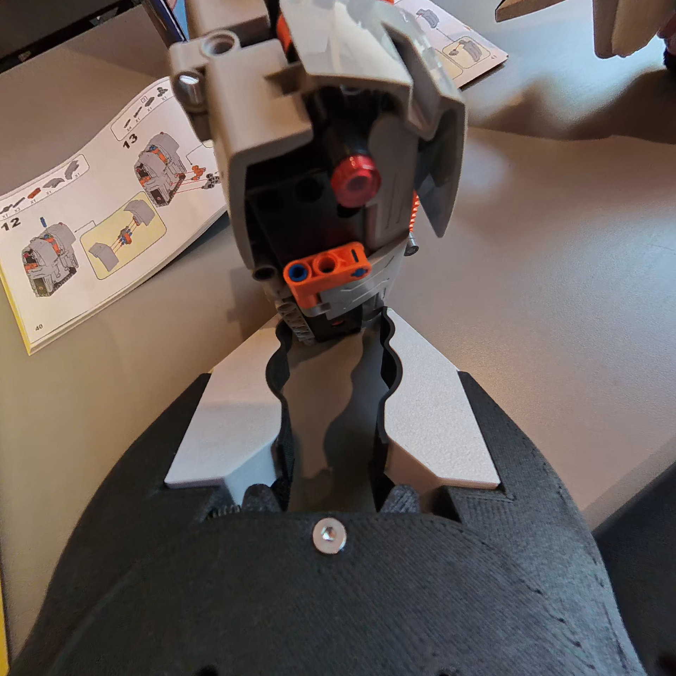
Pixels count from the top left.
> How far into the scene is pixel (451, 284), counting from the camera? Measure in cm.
Roughly 15.6 cm from the viewpoint.
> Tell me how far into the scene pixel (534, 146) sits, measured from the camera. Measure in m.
I'd estimate 0.177 m.
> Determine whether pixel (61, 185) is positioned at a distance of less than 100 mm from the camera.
nope
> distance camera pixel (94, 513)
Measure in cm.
It's about 5.7 cm away.
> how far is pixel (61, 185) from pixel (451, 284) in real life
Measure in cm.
~27.0 cm
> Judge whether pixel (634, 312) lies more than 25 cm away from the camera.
nope
